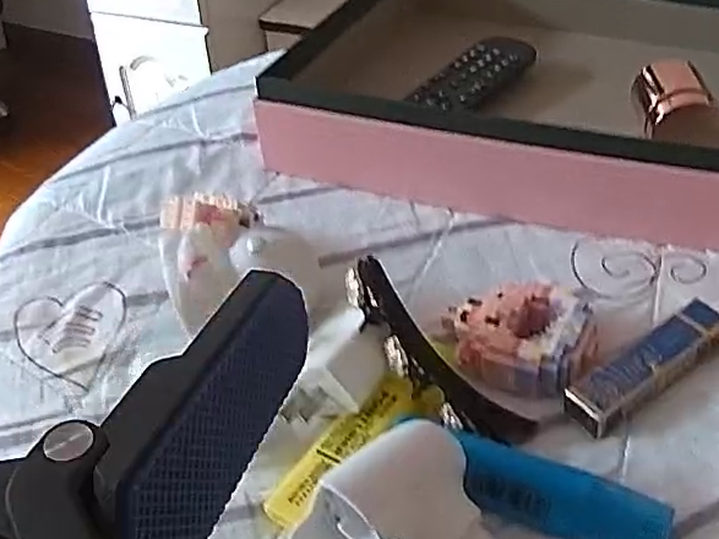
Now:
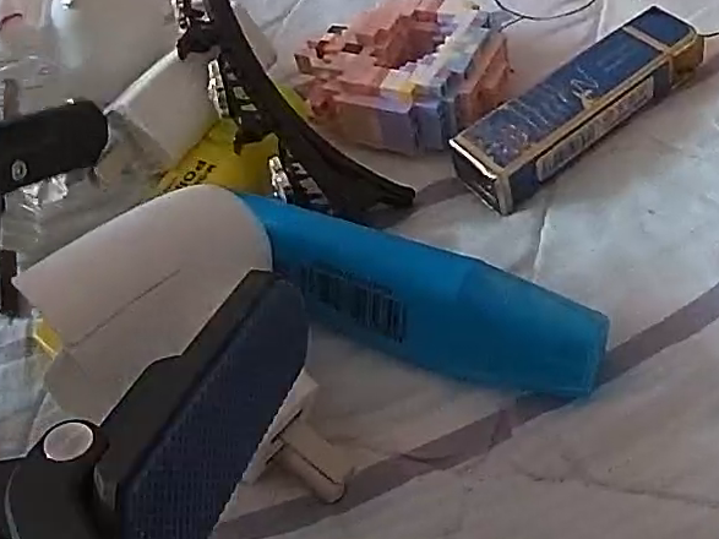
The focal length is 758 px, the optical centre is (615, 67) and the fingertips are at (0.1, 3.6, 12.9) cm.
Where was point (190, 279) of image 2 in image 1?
[426, 486]
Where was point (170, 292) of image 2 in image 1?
[422, 495]
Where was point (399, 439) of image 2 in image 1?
out of view
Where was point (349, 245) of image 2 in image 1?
[507, 461]
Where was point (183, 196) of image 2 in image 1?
[411, 434]
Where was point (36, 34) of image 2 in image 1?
[219, 273]
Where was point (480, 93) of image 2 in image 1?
[583, 359]
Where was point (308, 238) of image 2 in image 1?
[484, 457]
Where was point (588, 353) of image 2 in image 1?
[662, 527]
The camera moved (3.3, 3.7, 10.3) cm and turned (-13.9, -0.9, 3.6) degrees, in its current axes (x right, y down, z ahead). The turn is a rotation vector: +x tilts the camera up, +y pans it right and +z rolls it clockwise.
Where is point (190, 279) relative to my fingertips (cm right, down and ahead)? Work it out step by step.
Match in image 1: (426, 486)
Lens distortion: too large to triangulate
Estimated depth ~ 12.1 cm
Right of the camera ~ -7.9 cm
Down from the camera ~ 4.0 cm
Offset = (right, down, depth) - fingertips = (-7.9, 4.0, 12.1) - (0.1, 3.6, 12.9) = (-8.0, 0.4, -0.8) cm
Is that point where the fingertips would close? no
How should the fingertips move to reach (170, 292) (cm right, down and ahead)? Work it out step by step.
Match in image 1: (422, 495)
Lens distortion: too large to triangulate
Estimated depth ~ 11.6 cm
Right of the camera ~ -8.1 cm
Down from the camera ~ 4.1 cm
Offset = (right, down, depth) - fingertips = (-8.1, 4.1, 11.6) - (0.1, 3.6, 12.9) = (-8.2, 0.5, -1.3) cm
Is that point where the fingertips would close? no
